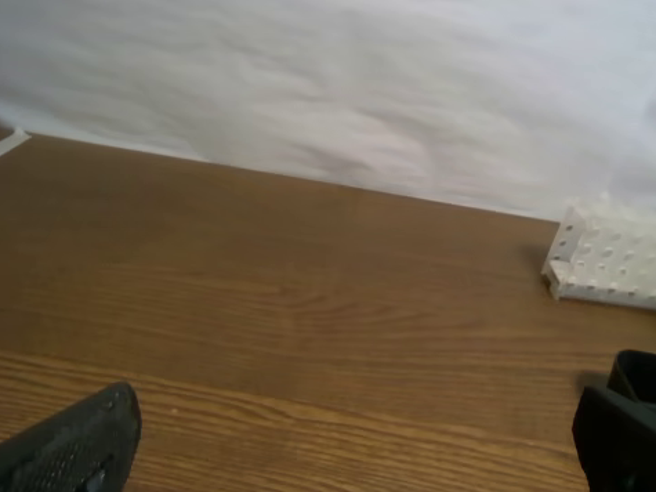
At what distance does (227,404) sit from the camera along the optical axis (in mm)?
299

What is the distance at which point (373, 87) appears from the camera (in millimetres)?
565

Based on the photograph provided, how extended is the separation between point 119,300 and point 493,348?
0.316 m

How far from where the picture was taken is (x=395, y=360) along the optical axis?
13.77 inches

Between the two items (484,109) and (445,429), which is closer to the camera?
(445,429)

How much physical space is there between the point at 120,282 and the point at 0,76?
1.460 feet

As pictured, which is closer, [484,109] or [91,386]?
[91,386]

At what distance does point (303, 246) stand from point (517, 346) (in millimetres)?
233

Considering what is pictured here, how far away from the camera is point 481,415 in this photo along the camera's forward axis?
1.017 ft

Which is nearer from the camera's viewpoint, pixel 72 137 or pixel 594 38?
pixel 594 38

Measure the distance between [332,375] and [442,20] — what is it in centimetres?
42.4

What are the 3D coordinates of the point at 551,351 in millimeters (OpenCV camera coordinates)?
(195, 92, 377)

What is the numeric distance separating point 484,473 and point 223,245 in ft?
1.037

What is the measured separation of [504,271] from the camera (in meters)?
0.484

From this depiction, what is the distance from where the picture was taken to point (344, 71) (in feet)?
1.835

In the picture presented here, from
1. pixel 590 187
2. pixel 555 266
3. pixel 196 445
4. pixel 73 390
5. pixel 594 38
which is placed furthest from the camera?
pixel 590 187

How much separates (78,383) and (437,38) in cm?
50.0

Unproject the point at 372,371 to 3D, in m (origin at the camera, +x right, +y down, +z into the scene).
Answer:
(0.034, 0.095, 0.337)

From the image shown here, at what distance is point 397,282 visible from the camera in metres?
0.442

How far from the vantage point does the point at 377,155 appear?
0.610m

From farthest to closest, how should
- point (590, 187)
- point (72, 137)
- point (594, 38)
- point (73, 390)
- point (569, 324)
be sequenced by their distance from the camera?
point (72, 137) → point (590, 187) → point (594, 38) → point (569, 324) → point (73, 390)

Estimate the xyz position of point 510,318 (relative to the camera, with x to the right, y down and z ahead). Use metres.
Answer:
(0.172, 0.068, 0.410)

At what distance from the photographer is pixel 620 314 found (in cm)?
43.6
